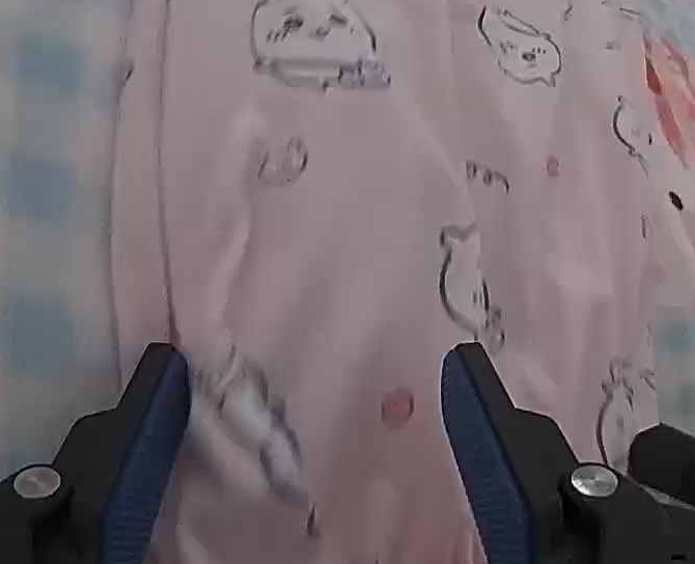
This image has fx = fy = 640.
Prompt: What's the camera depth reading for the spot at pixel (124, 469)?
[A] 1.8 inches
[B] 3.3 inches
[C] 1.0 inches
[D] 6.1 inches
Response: [B] 3.3 inches

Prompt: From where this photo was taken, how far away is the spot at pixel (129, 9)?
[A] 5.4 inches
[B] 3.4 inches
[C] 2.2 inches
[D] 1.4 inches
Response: [A] 5.4 inches

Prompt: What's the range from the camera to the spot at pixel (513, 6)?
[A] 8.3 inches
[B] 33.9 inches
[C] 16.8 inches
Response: [A] 8.3 inches

